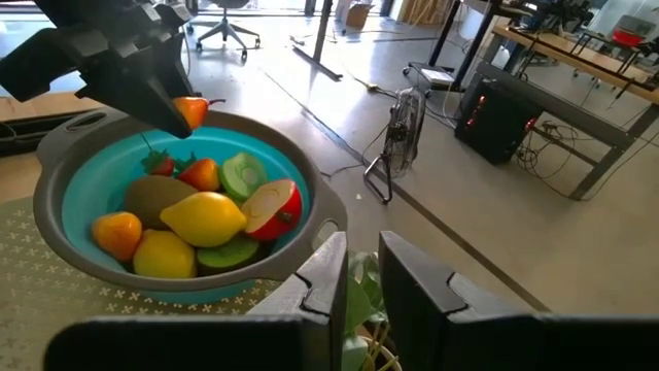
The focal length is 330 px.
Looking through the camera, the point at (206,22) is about 3.280 m away.
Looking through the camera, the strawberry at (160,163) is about 0.303 m away.
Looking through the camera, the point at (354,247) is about 1.658 m away.
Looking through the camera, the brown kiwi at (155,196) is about 0.273 m away.
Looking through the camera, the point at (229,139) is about 0.336 m away.
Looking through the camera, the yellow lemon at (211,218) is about 0.250 m away.
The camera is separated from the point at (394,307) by 0.087 m.
